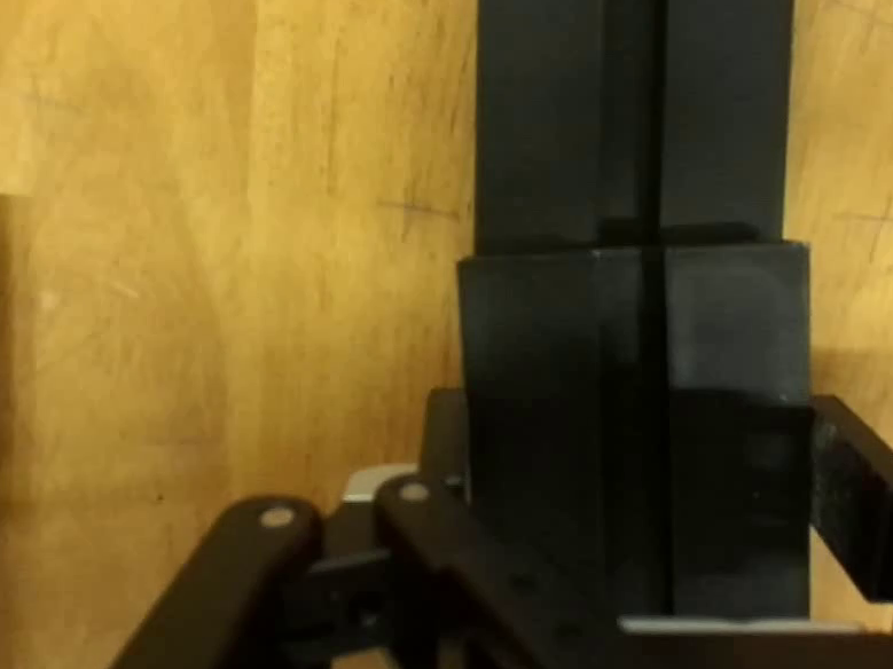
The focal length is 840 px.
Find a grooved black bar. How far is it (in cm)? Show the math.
Pixel: (734, 283)
Endpoints: (670, 432), (810, 428)
Apparent span = sqrt((810 - 670)**2 + (432 - 428)**2) = 140 px
Actual span ~ 2.5 cm
Distance from the camera = focal length * actual span / apparent span = 840 * 2.5 / 140 = 15.0 cm
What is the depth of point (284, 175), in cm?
18.4
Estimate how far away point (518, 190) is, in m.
0.156
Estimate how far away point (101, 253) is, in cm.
18.5
